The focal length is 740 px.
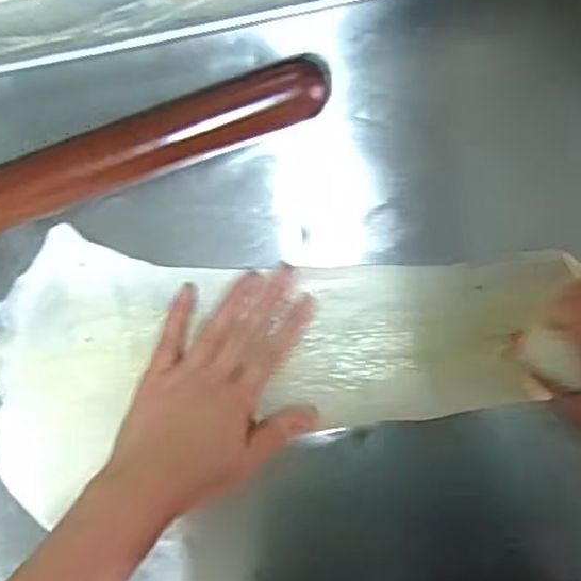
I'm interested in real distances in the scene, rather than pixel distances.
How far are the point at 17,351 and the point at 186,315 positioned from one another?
0.410 ft

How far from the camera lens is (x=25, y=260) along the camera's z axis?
52.9 centimetres

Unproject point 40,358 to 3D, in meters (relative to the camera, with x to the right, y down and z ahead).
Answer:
(-0.170, 0.049, 0.525)

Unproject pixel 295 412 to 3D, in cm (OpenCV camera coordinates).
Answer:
(0.5, 8.3, 49.0)

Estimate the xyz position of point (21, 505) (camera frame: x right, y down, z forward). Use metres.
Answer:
(-0.187, 0.154, 0.530)

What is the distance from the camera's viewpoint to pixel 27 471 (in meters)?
0.528

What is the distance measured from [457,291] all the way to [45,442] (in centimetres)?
30.3

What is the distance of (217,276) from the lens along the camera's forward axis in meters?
0.506

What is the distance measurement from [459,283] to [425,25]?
0.410 m

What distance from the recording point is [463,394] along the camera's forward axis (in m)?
0.494

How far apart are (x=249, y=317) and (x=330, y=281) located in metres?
0.059

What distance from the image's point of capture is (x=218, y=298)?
0.503 metres

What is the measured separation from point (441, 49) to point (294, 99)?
0.380 meters

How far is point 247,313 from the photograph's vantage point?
1.629 ft

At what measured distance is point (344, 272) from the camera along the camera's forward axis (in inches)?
19.55

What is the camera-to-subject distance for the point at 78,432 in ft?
1.695

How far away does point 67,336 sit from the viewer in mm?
522
